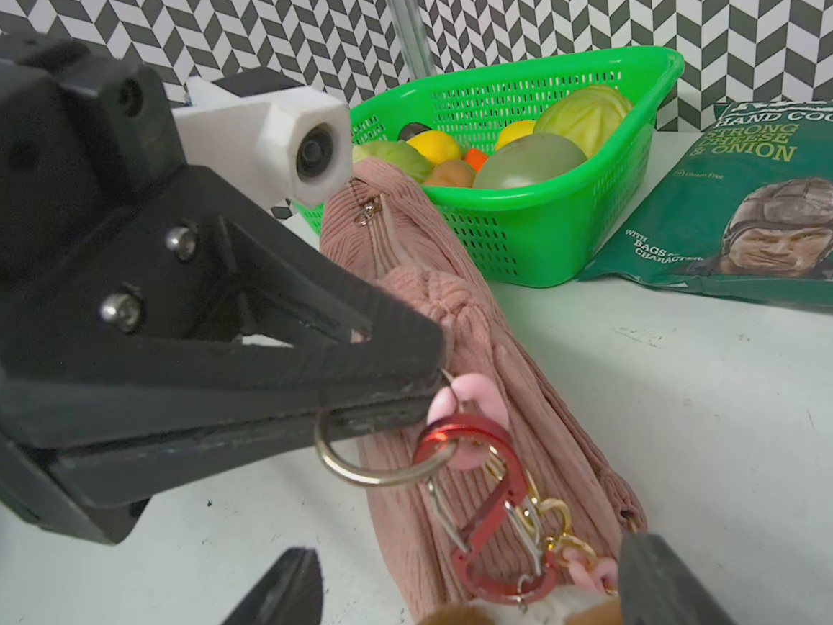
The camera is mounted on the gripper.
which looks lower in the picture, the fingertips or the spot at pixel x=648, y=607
the spot at pixel x=648, y=607
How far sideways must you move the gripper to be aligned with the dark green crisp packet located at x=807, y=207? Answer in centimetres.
22.2 centimetres right
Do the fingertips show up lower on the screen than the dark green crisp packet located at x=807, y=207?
yes
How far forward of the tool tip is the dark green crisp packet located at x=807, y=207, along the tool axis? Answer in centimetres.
22.1 centimetres
